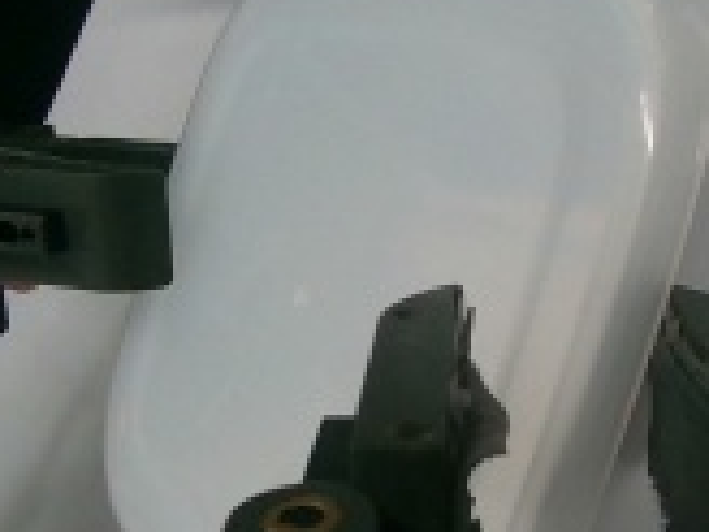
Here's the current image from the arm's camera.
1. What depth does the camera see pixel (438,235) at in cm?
12.1 cm
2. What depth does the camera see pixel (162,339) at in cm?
18.8 cm
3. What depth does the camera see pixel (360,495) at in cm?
6.9 cm
